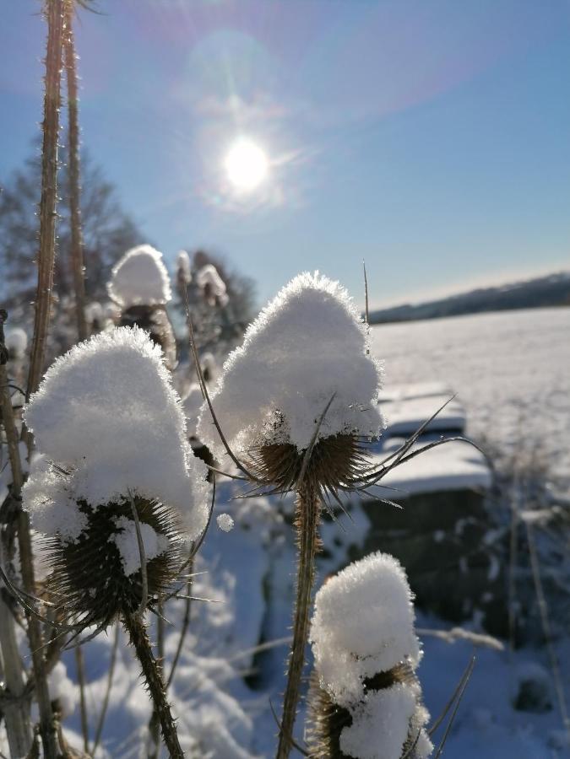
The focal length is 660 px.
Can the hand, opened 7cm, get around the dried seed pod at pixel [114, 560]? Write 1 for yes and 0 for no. 1
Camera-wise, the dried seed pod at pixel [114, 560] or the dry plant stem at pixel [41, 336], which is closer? the dried seed pod
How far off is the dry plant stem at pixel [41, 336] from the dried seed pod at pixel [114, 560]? 0.102m
